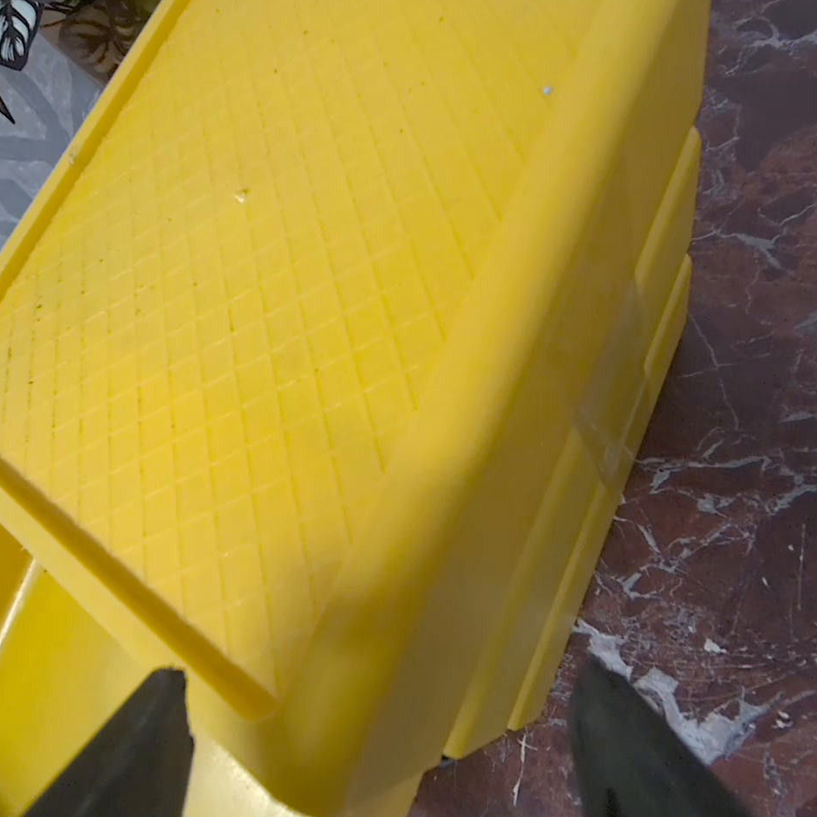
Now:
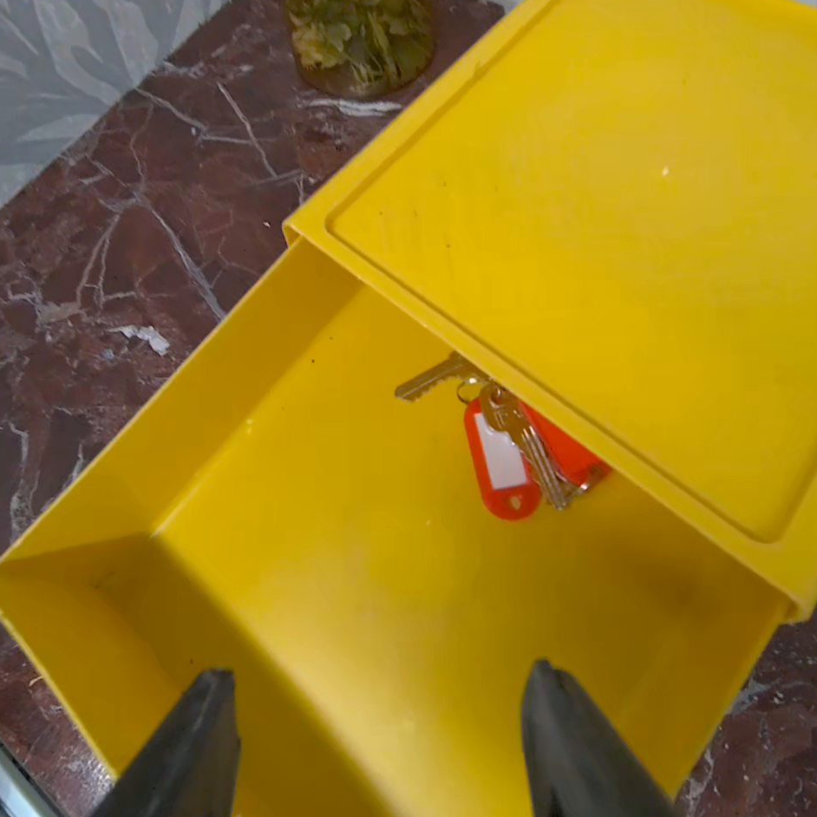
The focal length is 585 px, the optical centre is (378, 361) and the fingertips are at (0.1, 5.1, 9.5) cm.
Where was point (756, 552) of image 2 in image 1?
[248, 733]
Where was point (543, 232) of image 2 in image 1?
[117, 327]
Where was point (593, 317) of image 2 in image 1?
[148, 422]
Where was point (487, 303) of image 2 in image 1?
[53, 442]
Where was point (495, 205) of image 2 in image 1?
[80, 312]
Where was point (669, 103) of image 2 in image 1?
[259, 104]
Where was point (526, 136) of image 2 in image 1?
[119, 211]
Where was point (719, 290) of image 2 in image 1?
[284, 331]
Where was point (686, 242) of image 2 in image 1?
[255, 279]
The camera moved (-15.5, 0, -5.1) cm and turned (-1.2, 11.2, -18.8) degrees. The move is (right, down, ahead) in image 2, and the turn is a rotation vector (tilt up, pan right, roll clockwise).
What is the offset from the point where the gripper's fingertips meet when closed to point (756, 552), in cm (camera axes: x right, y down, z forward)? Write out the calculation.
Same point in image 1: (248, 733)
Lens distortion: small
Without the rotation = (248, 733) rotated by (1.2, -11.2, 18.8) degrees = (2, 662)
Parallax in x = 2 - 756 = -754 px
Pixels from centre = 2 - 378 = -376 px
Depth = (focal length * move right - pixels from centre * move ahead) / parallax = (585 * (-15.5) - (-376) * (-5.1)) / (-754) = (-9067.5 - 1917.6) / (-754) = -10985.1 / (-754) = 14.6 cm
Right of the camera ~ 9.5 cm
Down from the camera ~ 4.5 cm
From the fingertips = (right, down, depth) - fingertips = (9.5, 4.5, 14.6) - (0.1, 5.1, 9.5) = (9.4, -0.6, 5.1) cm
Between the fingers? no
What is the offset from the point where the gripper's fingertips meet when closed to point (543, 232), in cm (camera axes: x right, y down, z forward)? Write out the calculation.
Same point in image 1: (117, 327)
Lens distortion: small
Without the rotation = (117, 327) rotated by (1.2, -11.2, 18.8) degrees = (-3, 198)
Parallax in x = -3 - 543 = -546 px
Pixels from centre = -3 - 378 = -381 px
Depth = (focal length * move right - pixels from centre * move ahead) / parallax = (585 * (-15.5) - (-381) * (-5.1)) / (-546) = (-9067.5 - 1943.1) / (-546) = -11010.6 / (-546) = 20.2 cm
Right of the camera ~ 5.7 cm
Down from the camera ~ -4.1 cm
From the fingertips = (right, down, depth) - fingertips = (5.7, -4.1, 20.2) - (0.1, 5.1, 9.5) = (5.6, -9.2, 10.7) cm
Between the fingers? no
